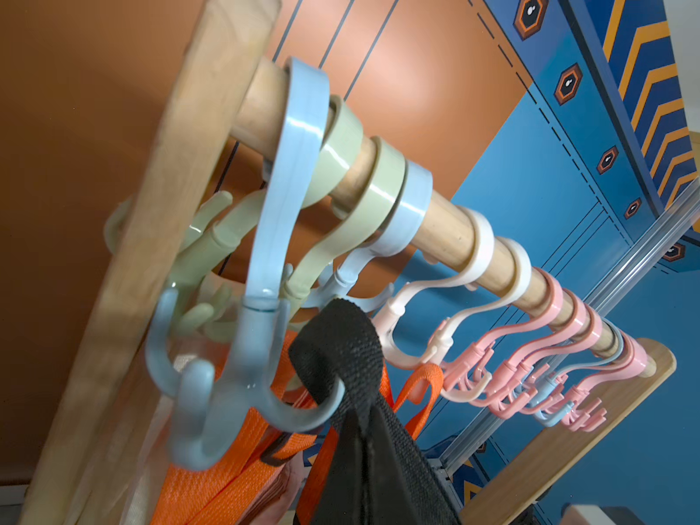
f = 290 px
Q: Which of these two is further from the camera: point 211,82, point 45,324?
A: Point 45,324
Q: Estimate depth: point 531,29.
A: 32.4 centimeters
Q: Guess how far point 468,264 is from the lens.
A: 15.9 centimeters
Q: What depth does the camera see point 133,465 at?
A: 15.3 centimeters
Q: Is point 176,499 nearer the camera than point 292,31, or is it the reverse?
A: Point 176,499
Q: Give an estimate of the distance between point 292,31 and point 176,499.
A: 32.2 centimeters
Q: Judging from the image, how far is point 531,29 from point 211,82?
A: 40.2 centimeters
